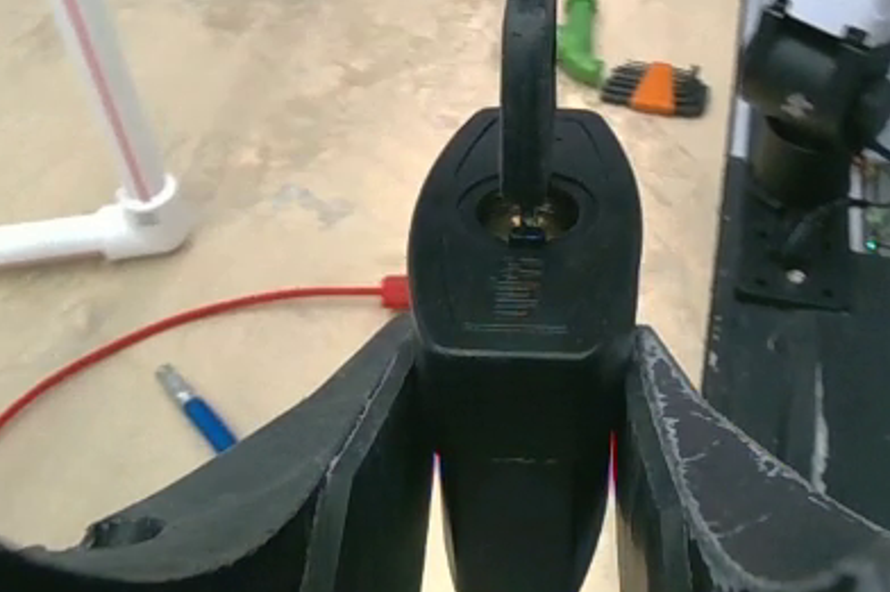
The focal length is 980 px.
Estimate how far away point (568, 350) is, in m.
0.106
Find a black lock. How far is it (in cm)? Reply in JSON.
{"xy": [525, 227], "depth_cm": 12.1}
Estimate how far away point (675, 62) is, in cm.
76.7
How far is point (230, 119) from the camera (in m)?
0.694
